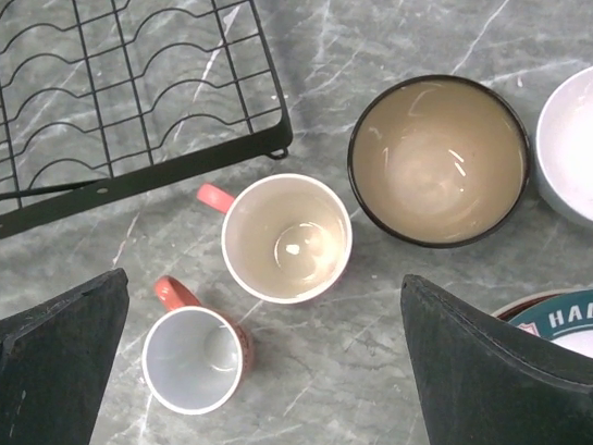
Pulling the small bowl at (439, 163) toward the side edge of the photo it's closest to: left or right? Format: JSON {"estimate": "right"}
Would shifting the gripper slightly leftward, as seen by the camera, bring it nearer to the mug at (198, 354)? Format: JSON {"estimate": "yes"}
Would panning the wrist camera slightly right bring the mug nearer the image centre? Format: JSON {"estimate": "no"}
